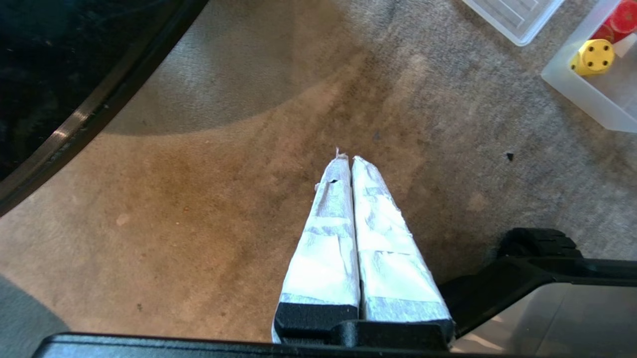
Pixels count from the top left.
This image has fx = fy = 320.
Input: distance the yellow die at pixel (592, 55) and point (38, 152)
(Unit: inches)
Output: About 26.3 inches.
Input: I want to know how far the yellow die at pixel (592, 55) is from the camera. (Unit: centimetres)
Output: About 48.8 centimetres.
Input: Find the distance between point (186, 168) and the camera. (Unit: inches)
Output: About 23.0 inches.
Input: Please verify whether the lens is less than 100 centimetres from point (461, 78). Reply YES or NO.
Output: YES.
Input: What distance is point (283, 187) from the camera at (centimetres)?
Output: About 58.6 centimetres.
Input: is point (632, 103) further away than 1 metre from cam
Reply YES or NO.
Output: NO.
